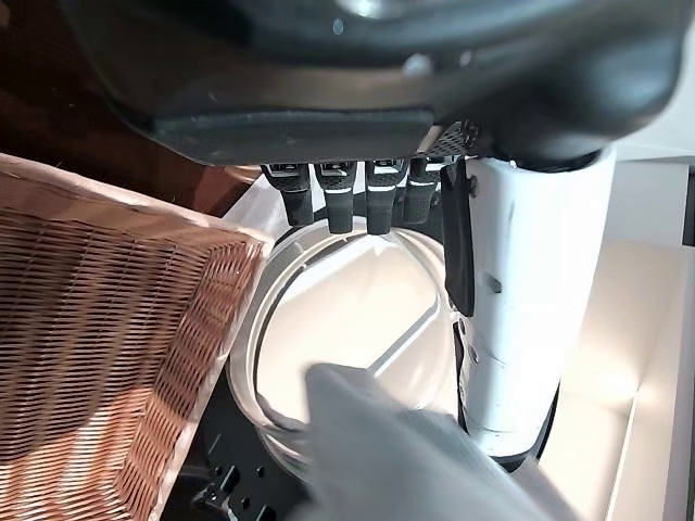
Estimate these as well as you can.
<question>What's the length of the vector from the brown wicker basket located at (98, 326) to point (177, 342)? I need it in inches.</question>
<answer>2.9 in</answer>
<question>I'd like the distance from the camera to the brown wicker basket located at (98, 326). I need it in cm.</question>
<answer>31.1 cm</answer>
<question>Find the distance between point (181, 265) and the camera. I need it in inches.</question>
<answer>13.7 in</answer>
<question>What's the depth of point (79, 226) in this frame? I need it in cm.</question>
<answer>27.7 cm</answer>
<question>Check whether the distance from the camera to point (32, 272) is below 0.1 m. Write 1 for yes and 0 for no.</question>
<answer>0</answer>
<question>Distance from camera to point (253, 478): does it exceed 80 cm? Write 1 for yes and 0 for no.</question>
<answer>0</answer>
